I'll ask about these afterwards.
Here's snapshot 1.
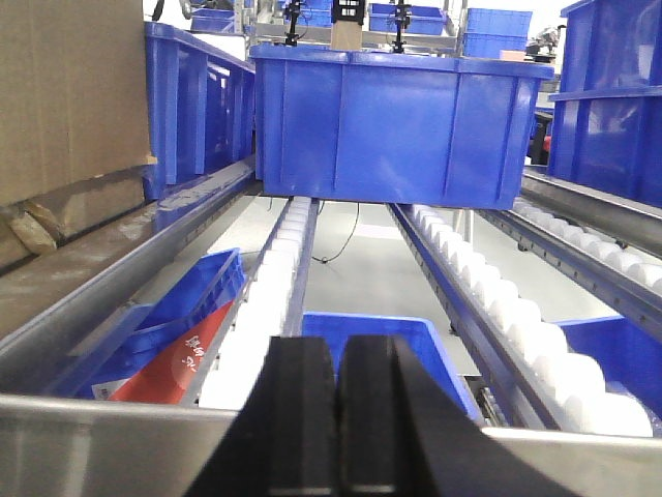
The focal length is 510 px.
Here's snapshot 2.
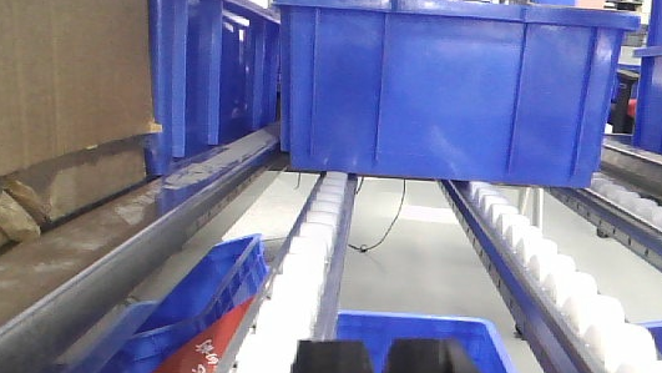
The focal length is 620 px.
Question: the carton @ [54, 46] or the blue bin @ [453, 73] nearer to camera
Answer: the carton

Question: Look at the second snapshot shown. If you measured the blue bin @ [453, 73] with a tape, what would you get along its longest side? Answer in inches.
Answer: approx. 13.3 inches

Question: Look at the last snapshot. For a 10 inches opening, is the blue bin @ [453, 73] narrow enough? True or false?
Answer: true

